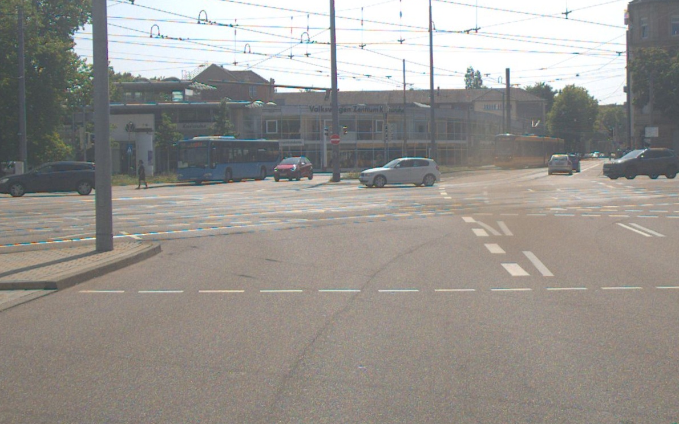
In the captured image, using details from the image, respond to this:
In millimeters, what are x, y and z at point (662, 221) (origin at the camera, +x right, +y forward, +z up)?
(7612, 21340, -229)

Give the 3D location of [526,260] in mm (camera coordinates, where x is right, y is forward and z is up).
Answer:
(2910, 14278, -720)

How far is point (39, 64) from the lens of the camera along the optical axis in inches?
2839

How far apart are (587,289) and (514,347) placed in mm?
3811

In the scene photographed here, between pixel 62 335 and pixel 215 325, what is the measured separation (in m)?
1.35

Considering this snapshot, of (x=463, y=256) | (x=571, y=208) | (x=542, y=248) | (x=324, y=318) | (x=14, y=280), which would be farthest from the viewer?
(x=571, y=208)

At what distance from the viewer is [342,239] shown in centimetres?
1766

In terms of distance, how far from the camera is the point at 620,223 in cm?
2078

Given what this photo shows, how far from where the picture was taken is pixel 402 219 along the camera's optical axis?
22.1 metres

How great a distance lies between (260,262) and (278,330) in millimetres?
5548

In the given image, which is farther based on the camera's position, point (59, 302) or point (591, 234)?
point (591, 234)

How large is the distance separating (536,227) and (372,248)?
5.30m

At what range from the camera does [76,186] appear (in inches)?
1650

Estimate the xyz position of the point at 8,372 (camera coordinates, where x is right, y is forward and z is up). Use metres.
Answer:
(-2.40, 6.92, -1.10)

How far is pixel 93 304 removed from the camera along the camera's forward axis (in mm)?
10100

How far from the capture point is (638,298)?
33.8 feet

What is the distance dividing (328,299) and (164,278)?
2.80 metres

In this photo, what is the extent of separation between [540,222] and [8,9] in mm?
56869

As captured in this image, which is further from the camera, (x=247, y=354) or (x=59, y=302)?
(x=59, y=302)

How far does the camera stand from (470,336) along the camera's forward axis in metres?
8.15

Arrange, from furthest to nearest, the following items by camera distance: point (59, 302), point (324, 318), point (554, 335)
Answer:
1. point (59, 302)
2. point (324, 318)
3. point (554, 335)

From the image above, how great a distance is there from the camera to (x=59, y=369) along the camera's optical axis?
22.8 ft

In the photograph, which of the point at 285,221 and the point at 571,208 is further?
the point at 571,208
